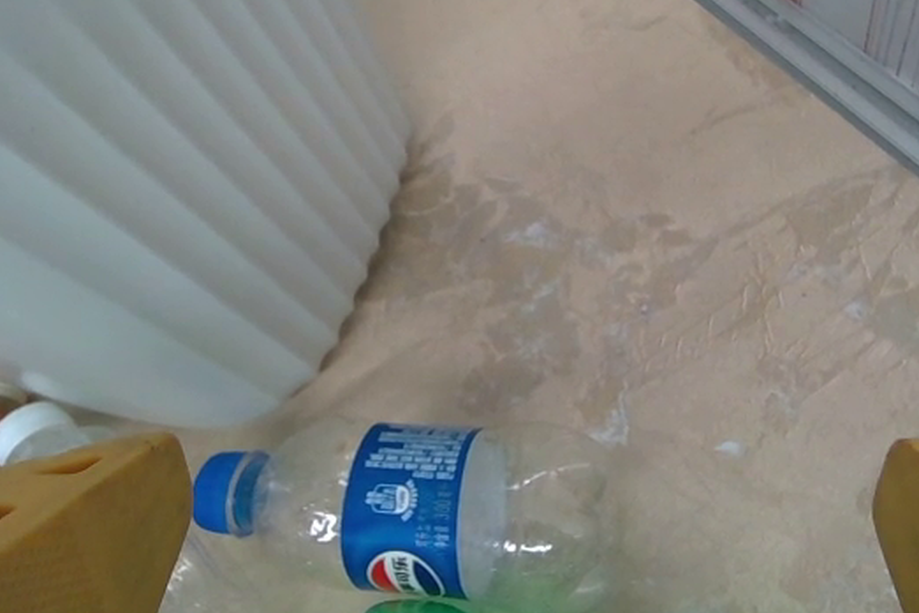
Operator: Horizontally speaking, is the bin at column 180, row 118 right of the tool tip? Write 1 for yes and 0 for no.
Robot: 0
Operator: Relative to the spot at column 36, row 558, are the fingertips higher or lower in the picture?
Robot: higher
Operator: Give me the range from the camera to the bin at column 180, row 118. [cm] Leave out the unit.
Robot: 20.7
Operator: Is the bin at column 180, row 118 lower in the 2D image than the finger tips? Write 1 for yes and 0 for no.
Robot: 0
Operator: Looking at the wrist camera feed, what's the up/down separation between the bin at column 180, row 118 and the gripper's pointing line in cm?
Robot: up by 0.6
